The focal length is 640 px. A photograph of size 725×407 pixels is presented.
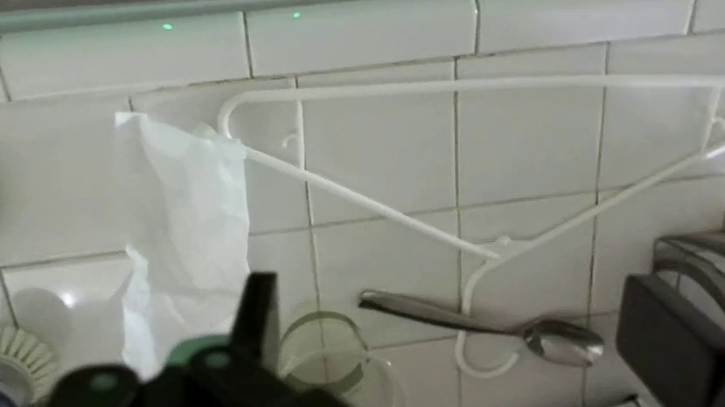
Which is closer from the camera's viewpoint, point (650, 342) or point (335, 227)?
point (650, 342)

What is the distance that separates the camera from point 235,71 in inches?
16.59

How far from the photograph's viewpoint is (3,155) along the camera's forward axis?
1.357 feet

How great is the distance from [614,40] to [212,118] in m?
0.284

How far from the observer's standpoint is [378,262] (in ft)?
1.596

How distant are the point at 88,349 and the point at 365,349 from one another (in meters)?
0.209

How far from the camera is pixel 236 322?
0.131 meters

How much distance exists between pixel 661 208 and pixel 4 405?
0.493 meters

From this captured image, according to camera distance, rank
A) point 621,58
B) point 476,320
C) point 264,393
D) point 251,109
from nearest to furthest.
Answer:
point 264,393
point 251,109
point 621,58
point 476,320

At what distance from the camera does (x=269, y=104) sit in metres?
0.431

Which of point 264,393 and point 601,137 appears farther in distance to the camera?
point 601,137

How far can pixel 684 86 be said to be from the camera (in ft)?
1.579

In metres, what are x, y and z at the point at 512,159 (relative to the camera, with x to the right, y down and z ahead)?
(0.109, -0.032, 0.478)

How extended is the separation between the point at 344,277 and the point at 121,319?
16.8 centimetres

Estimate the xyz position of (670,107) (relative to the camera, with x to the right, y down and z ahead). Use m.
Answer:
(0.226, -0.070, 0.486)

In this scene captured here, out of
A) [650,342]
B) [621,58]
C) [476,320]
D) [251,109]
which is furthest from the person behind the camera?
[476,320]

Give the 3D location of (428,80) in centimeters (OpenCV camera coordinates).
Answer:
(4.5, -8.4, 44.7)

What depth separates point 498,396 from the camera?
549 millimetres

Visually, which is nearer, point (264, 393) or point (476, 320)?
point (264, 393)

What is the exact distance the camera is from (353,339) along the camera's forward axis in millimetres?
488

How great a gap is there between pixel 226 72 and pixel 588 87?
0.835 ft

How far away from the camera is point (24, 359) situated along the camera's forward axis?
0.444 meters

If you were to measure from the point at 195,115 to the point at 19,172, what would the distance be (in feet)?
0.405
